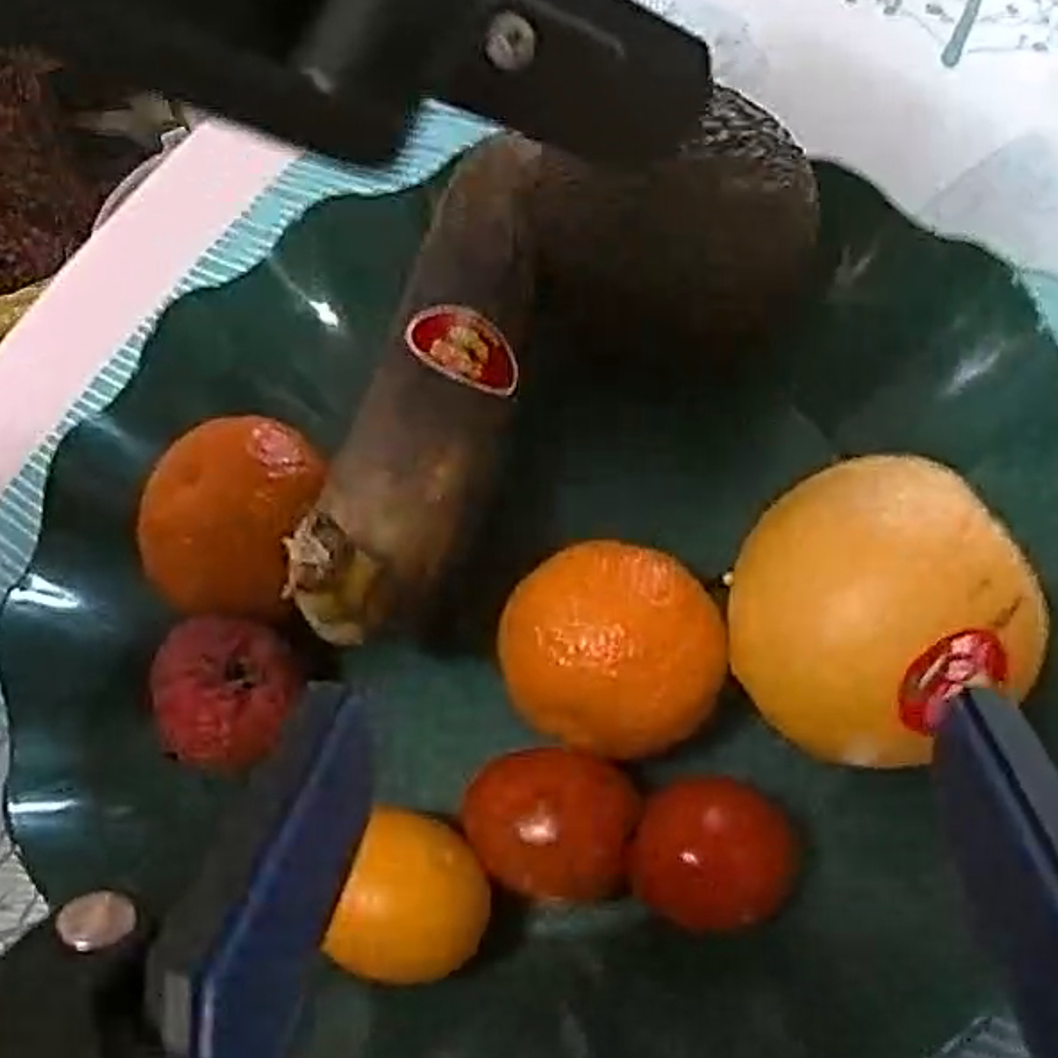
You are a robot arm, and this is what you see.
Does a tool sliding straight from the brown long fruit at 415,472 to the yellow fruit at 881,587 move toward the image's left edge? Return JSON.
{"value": "no"}

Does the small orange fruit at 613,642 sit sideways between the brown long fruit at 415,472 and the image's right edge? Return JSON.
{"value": "yes"}

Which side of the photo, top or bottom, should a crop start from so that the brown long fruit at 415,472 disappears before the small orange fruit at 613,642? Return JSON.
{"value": "top"}

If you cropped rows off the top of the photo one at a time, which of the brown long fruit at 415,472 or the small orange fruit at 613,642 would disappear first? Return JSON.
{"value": "the brown long fruit"}

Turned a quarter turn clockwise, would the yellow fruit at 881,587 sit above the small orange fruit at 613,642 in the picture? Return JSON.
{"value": "no"}

